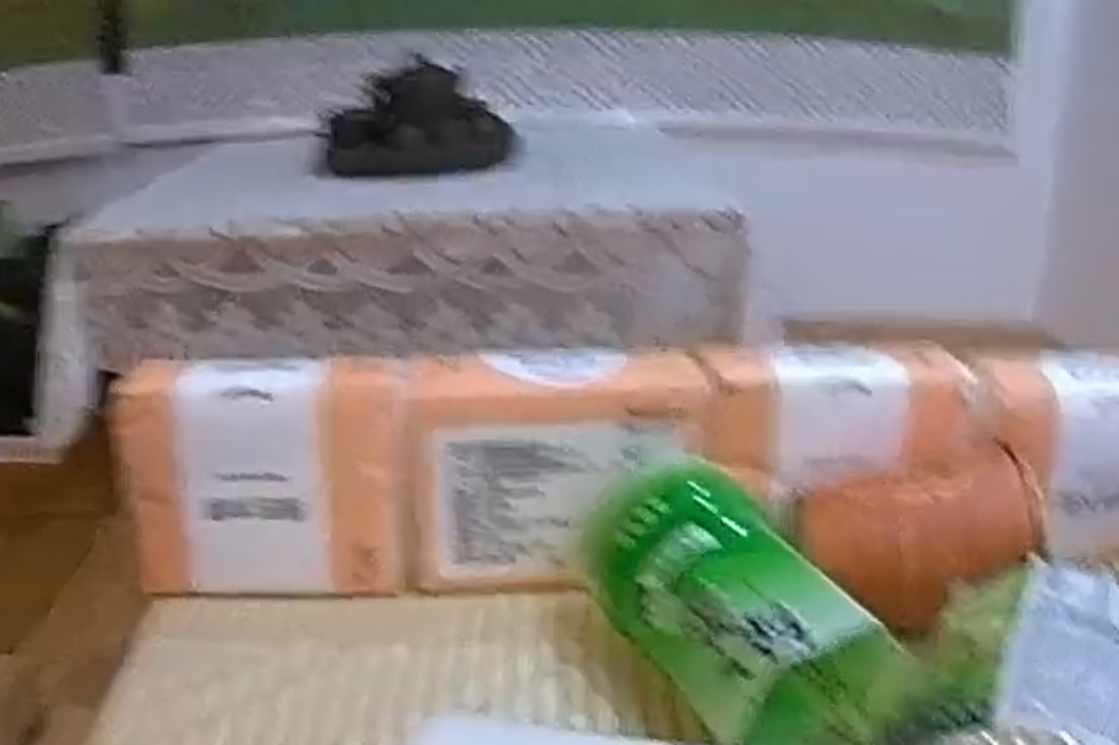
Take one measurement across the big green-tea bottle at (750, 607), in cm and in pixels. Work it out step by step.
True size ≈ 5.6 cm
Endpoints: (674, 685), (800, 556)
Size in the image = √((800 − 674)² + (685 − 556)²) = 180 px
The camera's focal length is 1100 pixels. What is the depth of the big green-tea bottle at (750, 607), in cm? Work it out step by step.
Depth = focal length × true size / size in the image = 1100 × 5.6 / 180 = 34.2 cm
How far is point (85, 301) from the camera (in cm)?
105.5
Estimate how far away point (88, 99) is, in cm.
159.0
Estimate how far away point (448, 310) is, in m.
1.088
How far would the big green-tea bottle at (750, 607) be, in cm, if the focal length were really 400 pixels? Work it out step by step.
Depth = focal length × true size / size in the image = 400 × 5.6 / 180 = 12.4 cm
